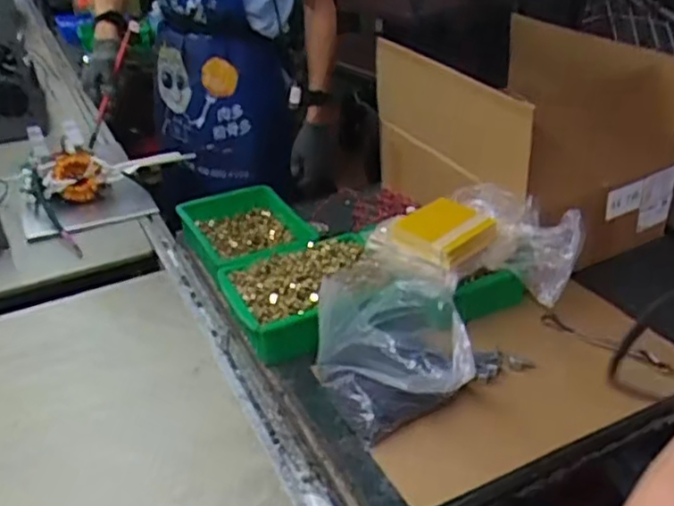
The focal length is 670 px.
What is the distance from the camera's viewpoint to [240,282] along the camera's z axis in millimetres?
1009

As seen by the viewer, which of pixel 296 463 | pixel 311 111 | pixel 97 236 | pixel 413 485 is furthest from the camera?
pixel 311 111

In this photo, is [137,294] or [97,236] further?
[97,236]

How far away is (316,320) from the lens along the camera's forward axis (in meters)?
0.896

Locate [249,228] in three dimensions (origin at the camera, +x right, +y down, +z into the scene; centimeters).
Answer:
(-16.5, -4.7, 126.4)

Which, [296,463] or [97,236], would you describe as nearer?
[296,463]

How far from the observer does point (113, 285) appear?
46.04 inches

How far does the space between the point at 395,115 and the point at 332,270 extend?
0.420 meters

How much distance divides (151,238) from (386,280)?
54.0cm

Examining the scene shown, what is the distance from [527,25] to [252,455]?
3.175ft

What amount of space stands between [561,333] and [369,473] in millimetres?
385

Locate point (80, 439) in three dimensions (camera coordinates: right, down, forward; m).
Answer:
(-0.328, 0.239, 0.868)

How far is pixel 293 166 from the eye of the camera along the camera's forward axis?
1.706m

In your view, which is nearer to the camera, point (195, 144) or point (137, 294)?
point (137, 294)

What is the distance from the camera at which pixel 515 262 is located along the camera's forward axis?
0.997 metres

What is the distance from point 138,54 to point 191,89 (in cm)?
75.6

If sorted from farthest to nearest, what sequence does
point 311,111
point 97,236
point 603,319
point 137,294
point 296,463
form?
1. point 311,111
2. point 97,236
3. point 137,294
4. point 603,319
5. point 296,463

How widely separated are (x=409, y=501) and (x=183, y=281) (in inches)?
24.28

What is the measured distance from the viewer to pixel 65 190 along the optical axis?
4.651ft

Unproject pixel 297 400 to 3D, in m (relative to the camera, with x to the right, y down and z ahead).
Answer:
(-0.052, 0.195, 0.883)

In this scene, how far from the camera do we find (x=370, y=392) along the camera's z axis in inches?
32.30

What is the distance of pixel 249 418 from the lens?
34.58 inches

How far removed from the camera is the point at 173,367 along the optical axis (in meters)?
0.991
